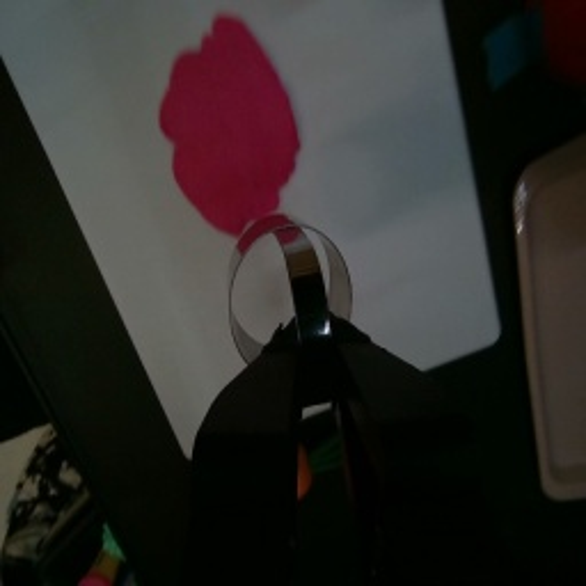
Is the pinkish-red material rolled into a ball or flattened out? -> It is flattened out into a thin, uneven sheet.
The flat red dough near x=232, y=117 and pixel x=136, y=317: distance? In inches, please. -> about 5.5 inches
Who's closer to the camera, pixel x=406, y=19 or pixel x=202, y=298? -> pixel x=406, y=19
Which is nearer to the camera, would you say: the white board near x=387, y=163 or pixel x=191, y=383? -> the white board near x=387, y=163
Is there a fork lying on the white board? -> No, there isn't.
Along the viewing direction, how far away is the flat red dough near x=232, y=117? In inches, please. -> about 9.4 inches
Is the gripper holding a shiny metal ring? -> Yes, it is.
